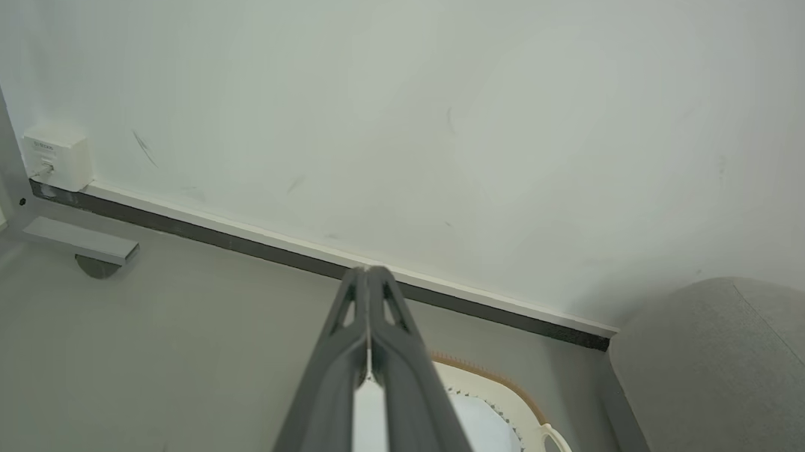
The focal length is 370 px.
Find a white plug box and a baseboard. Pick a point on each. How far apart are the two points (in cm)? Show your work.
White plug box: pixel (55, 145), depth ≈ 57.6 cm
Baseboard: pixel (165, 216), depth ≈ 68.8 cm
Offset across the image ≈ 16.6 cm
Depth offset = 68.8 − 57.6 = 11.2 cm
Distance = √(offset across the image² + depth offset²) = √(16.6² + 11.2²) = 20.0 cm
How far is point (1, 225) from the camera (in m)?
0.52
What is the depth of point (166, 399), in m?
0.49
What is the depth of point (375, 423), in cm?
46.5
